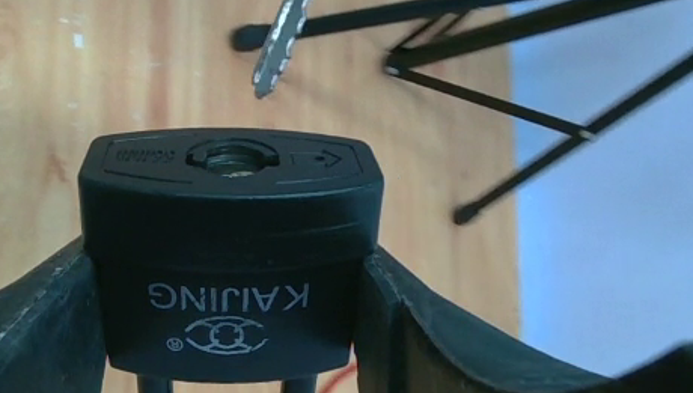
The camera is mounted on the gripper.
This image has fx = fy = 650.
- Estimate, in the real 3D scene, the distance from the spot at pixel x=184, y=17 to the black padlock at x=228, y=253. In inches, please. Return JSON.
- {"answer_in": 13.0}
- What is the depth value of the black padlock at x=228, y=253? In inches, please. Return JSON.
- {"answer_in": 4.6}
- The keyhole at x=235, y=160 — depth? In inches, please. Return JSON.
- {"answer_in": 4.9}
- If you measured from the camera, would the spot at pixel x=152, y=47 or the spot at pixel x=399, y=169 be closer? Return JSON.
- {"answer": "spot at pixel x=152, y=47"}
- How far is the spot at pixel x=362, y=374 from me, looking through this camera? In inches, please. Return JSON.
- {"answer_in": 5.2}
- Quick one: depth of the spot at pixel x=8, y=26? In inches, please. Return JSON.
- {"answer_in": 12.6}
